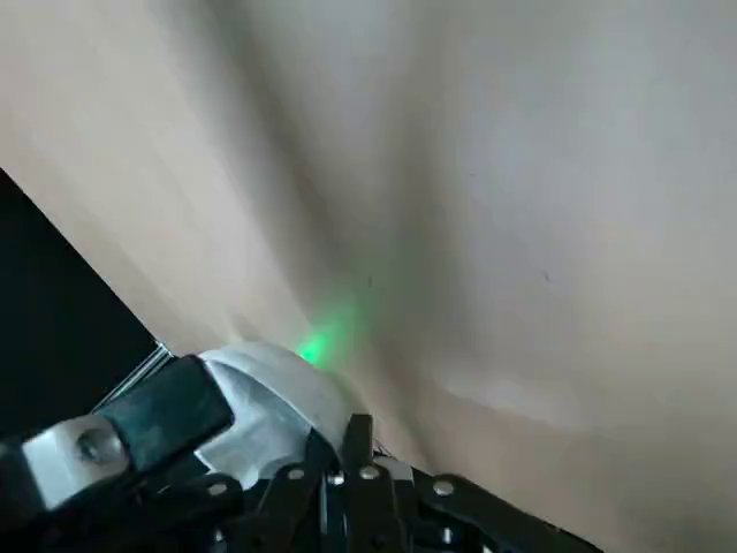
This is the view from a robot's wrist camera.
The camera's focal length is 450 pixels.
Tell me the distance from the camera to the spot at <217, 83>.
about 0.419 m
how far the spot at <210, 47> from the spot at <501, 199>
about 0.288 m
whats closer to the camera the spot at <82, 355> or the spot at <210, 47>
the spot at <210, 47>
